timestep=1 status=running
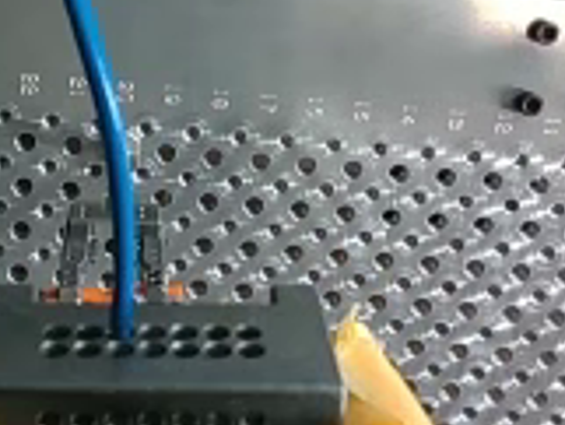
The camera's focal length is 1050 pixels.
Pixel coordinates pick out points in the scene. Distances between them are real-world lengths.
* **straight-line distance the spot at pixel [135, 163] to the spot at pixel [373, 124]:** 4.0 inches
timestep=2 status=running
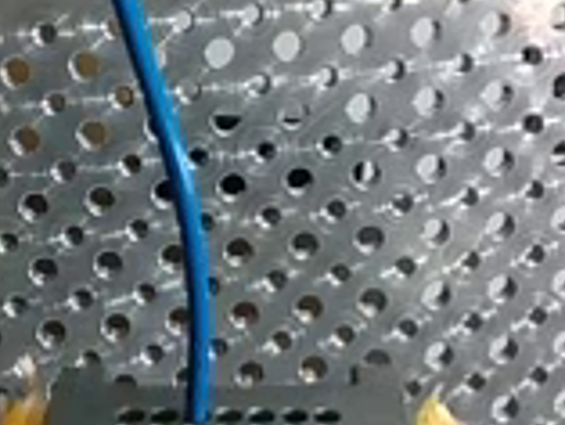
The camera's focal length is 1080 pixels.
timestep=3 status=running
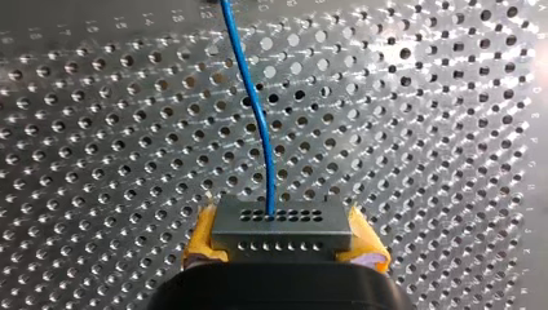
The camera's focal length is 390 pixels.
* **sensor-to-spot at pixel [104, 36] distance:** 10.8 inches
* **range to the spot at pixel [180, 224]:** 12.5 inches
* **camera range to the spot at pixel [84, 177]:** 11.8 inches
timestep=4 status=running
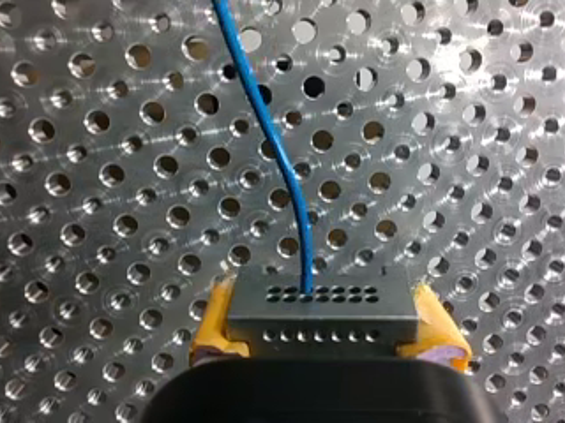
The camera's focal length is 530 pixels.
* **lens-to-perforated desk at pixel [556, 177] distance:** 8.3 inches
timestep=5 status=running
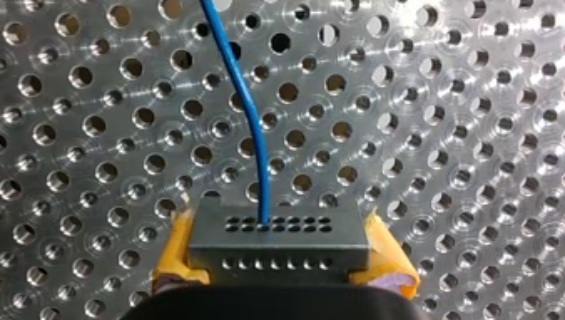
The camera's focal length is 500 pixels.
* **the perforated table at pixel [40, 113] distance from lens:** 7.9 inches
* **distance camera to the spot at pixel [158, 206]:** 8.5 inches
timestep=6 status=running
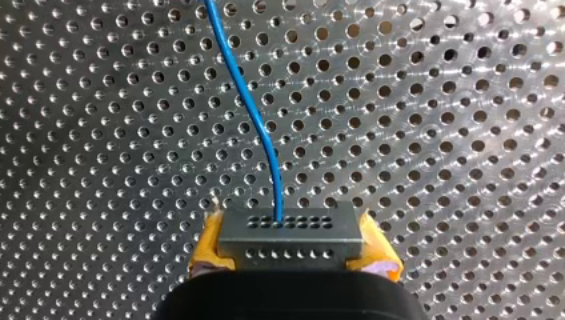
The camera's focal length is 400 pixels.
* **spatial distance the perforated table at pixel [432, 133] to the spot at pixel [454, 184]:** 1.6 inches
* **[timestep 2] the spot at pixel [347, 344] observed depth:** 13.3 inches
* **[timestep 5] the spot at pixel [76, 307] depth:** 8.8 inches
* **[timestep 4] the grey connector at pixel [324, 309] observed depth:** 4.6 inches
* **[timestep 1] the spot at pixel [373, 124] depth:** 17.9 inches
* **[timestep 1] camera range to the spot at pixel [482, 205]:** 18.6 inches
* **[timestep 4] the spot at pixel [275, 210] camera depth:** 8.3 inches
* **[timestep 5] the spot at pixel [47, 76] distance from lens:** 7.7 inches
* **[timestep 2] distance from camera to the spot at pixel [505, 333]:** 13.5 inches
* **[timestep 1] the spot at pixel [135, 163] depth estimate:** 17.5 inches
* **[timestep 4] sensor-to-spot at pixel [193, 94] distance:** 7.8 inches
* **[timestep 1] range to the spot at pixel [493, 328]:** 19.3 inches
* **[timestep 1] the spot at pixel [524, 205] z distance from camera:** 18.7 inches
